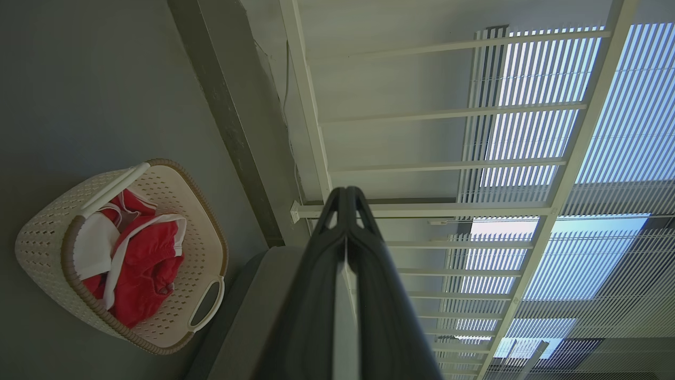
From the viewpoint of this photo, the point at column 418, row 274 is 1279 millimetres away.
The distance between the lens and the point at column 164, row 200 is 483 millimetres.
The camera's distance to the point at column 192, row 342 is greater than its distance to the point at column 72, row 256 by 356 millimetres.
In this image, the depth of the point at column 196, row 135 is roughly 663 millimetres.
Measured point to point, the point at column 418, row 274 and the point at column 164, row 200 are 1143 millimetres apart.
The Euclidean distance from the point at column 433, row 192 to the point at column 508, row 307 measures 644 millimetres.
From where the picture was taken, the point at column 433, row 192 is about 1167 millimetres away.
